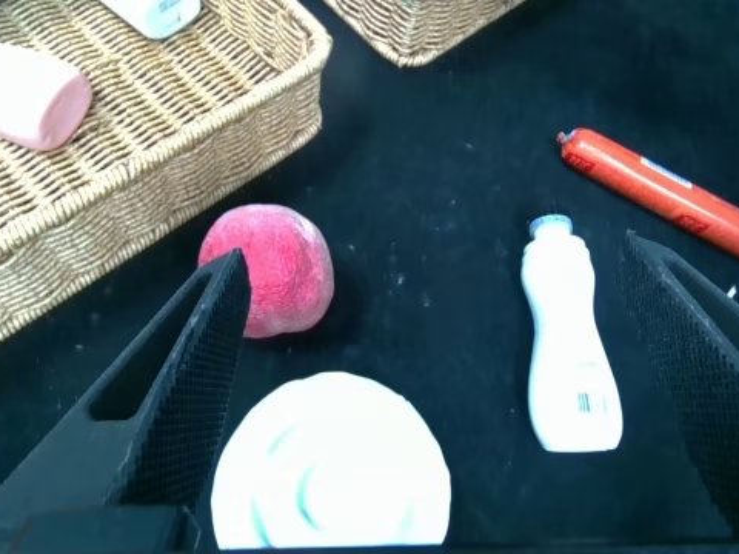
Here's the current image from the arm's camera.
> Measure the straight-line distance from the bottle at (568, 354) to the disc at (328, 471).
About 5.4 inches
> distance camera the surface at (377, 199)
About 12.6 inches
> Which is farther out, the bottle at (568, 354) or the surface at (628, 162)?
The surface at (628, 162)
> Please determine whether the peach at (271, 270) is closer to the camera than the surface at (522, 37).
Yes
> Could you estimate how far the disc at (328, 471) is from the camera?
About 9.3 inches
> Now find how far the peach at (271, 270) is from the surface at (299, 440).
About 3.1 inches
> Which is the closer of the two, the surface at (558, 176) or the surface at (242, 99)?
The surface at (242, 99)
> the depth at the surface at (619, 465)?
About 10.7 inches
